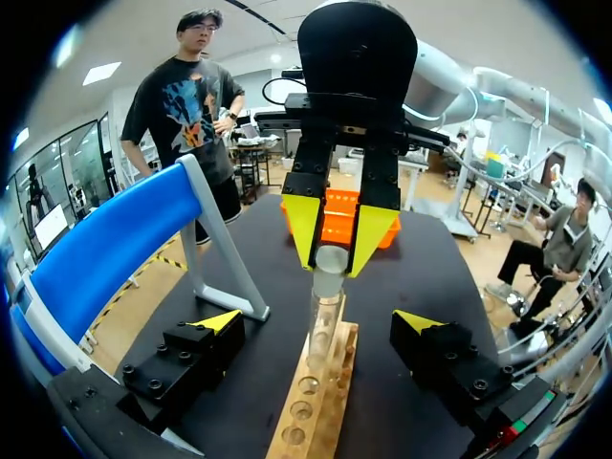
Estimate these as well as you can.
Are the camera and the spot at column 363, row 126 separated by more than 0.7 ft? Reply YES or NO.
=> NO
Are the camera and the spot at column 254, row 135 separated by more than 18 ft? Reply YES or NO.
=> NO
Are the camera and the spot at column 424, row 225 separated by more than 0.9 ft? Reply YES or NO.
=> YES
